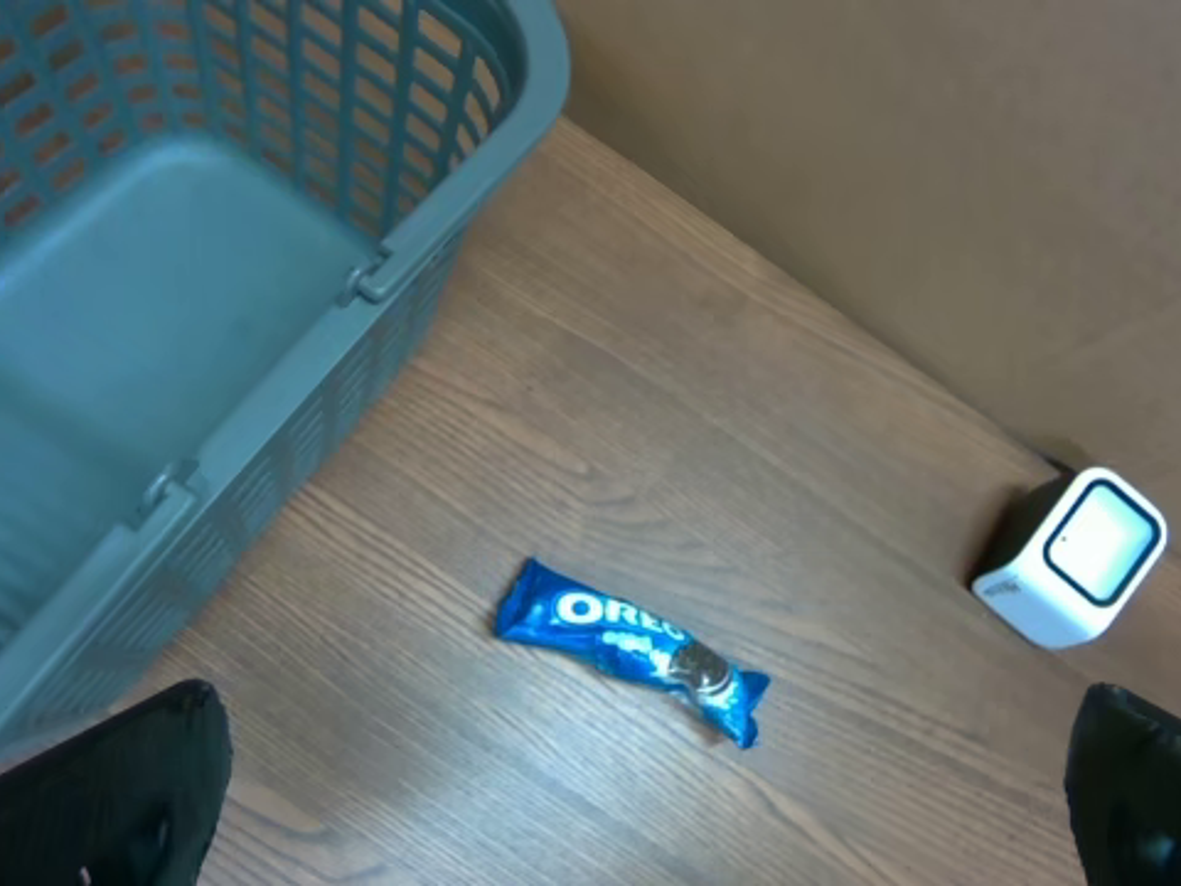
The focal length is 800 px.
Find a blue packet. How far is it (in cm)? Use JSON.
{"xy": [562, 616], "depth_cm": 51.6}
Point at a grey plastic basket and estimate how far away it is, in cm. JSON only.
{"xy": [173, 185], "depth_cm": 54.7}
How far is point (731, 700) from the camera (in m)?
0.52
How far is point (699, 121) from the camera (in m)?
0.64
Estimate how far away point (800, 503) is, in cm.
63.2
